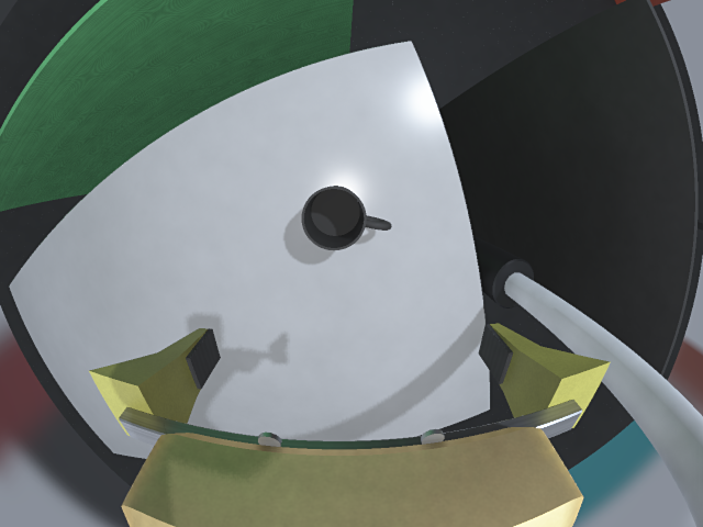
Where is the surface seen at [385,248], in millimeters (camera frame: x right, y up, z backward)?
(49, 22, -402)

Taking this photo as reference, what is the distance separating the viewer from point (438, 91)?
3.532ft

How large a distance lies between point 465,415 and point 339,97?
2.181 feet

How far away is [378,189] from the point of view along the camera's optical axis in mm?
377

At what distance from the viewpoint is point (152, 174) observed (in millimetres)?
351

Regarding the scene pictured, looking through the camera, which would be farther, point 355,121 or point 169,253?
point 169,253

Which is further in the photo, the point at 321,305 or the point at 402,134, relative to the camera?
the point at 321,305

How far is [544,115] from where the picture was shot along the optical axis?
0.463 m

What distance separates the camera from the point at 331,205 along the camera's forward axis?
1.238 feet

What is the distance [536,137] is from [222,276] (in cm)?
75.7

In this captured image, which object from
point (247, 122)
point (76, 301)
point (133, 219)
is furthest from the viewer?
point (76, 301)

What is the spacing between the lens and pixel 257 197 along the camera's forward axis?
37.3 cm

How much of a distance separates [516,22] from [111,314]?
214.1cm

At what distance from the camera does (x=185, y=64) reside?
1.592ft

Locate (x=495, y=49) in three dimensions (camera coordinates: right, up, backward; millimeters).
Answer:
(761, 1126, -994)

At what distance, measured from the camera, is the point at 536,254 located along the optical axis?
2.327 ft

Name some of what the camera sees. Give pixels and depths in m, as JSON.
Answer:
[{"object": "mug", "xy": [337, 219], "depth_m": 0.383}]

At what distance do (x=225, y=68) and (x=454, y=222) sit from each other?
766 millimetres
